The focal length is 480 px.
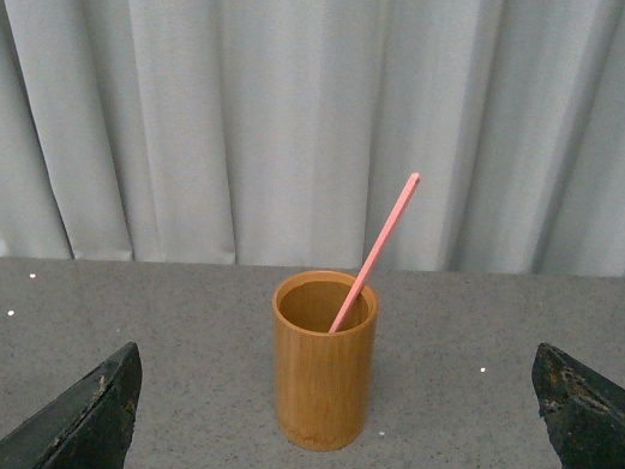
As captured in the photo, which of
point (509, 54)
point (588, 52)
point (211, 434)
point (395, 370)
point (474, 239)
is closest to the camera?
point (211, 434)

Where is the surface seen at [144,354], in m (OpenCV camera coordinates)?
(-0.175, 0.125, 0.484)

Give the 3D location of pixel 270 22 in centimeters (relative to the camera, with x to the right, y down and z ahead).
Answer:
(-4.4, -22.3, 50.5)

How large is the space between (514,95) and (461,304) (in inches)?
9.97

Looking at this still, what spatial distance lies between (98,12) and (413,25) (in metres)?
0.34

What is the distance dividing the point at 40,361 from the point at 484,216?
1.848ft

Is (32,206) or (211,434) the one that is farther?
(32,206)

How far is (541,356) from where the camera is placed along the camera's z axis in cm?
9.9

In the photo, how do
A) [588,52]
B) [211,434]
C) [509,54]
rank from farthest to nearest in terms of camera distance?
[509,54], [588,52], [211,434]

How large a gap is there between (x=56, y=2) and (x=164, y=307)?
341 mm

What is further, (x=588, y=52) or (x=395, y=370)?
(x=588, y=52)

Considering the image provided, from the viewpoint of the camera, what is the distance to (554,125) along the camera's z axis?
1.821 feet

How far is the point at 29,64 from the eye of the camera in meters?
0.49

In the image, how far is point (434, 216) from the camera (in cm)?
61.0

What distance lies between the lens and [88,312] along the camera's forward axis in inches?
21.27

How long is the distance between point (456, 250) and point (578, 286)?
0.16m

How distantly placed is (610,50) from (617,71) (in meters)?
0.03

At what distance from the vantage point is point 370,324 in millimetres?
348

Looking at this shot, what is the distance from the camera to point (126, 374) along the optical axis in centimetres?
8.8

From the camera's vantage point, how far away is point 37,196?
58.7 centimetres

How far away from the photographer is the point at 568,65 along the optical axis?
0.53 meters

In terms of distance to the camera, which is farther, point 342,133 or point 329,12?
point 342,133

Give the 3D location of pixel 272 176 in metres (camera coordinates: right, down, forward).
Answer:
(-0.049, -0.071, 0.591)
